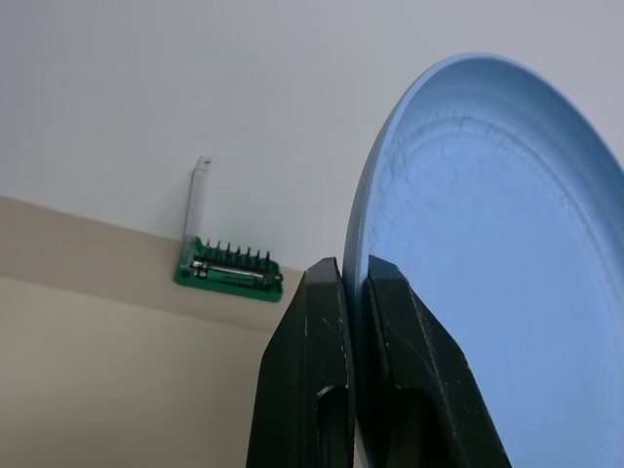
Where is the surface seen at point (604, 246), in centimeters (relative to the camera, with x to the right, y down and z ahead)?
(15.4, 0.5, 20.0)

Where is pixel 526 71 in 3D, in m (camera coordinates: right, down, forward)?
(0.094, -0.072, 0.167)

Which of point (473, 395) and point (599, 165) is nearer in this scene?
point (473, 395)

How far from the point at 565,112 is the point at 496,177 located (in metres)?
0.058

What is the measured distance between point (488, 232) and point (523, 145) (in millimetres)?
55

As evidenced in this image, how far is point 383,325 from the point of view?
0.069m

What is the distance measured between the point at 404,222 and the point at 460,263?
0.031 meters

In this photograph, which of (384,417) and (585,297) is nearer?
(384,417)

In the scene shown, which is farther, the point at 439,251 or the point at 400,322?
the point at 439,251

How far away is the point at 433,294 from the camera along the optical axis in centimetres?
13.0

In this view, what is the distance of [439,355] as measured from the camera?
0.214 ft

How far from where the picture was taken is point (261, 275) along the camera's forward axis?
0.582 metres

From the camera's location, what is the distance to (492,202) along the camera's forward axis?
161 millimetres

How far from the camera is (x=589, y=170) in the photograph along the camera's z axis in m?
0.196

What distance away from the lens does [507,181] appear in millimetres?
171

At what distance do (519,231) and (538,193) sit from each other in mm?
29

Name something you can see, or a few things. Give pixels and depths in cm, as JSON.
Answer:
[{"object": "green screwdriver-bit holder", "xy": [228, 269], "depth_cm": 57.0}]

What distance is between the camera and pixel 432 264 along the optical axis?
0.133 metres
